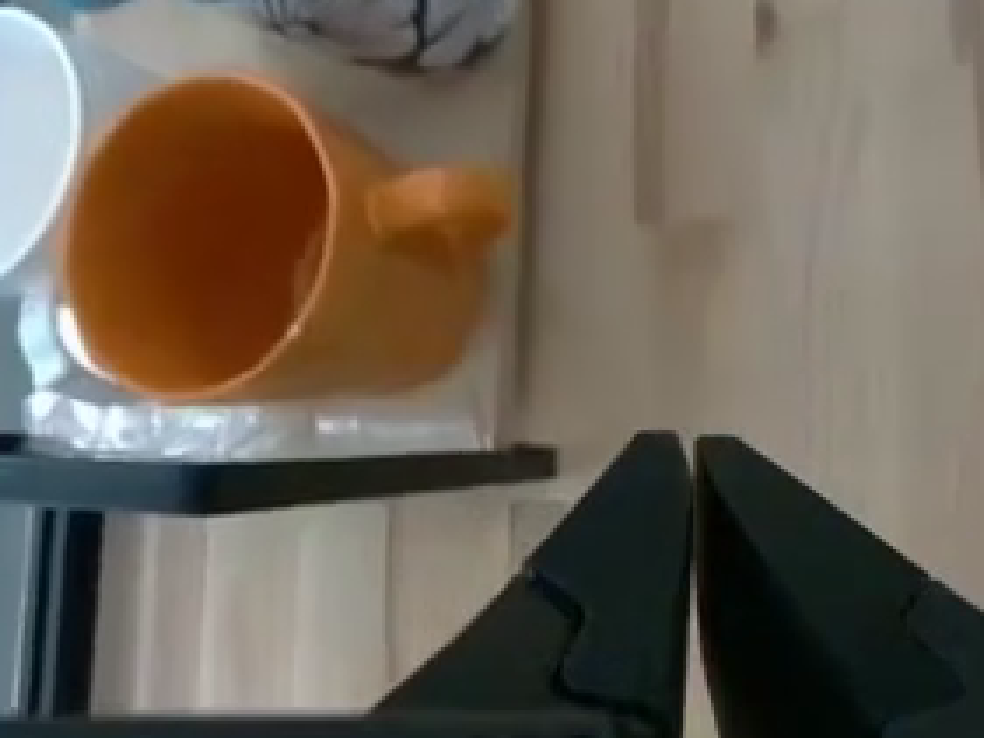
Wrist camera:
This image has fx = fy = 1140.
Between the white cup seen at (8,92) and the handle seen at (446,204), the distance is 14.9 cm.
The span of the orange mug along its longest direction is 12.0 cm.
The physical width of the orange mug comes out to 7.4 cm.
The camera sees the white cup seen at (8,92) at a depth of 33.2 cm.
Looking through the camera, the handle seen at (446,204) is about 28.0 cm away.
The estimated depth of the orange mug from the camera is 36.7 cm.
